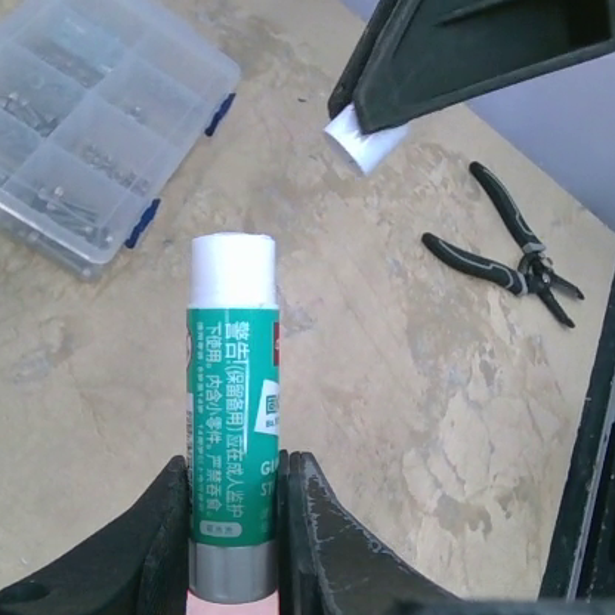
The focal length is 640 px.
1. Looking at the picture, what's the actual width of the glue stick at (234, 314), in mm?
18
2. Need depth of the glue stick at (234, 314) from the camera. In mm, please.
124
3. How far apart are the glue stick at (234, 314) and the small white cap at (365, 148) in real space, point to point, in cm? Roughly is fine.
10
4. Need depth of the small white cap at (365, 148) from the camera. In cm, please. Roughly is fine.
20
